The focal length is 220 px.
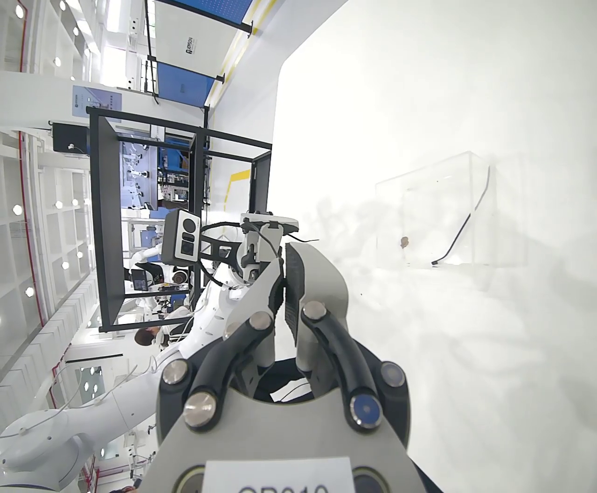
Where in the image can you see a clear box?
[420, 187]

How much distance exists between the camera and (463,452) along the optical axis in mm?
199

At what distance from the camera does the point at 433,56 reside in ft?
0.729

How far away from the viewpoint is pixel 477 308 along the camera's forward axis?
0.197 metres

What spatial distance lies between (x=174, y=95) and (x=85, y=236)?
3391 millimetres

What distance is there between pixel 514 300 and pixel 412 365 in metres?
0.132

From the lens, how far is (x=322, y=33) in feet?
1.302

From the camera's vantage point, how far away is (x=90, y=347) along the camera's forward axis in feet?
12.992

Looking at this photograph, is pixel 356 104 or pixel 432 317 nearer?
pixel 432 317

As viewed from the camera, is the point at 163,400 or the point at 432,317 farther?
the point at 432,317

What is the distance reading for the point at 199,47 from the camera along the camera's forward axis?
8.371 feet

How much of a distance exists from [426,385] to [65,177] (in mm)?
5947

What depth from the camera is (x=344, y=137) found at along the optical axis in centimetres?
35.0

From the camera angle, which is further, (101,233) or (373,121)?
(101,233)

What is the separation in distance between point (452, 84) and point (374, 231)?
0.587 ft

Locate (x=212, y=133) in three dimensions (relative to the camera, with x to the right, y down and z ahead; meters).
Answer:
(-0.288, -0.400, 0.773)

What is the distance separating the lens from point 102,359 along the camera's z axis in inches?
159.31

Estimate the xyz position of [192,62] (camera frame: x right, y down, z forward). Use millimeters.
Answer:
(-1332, -2443, 2777)
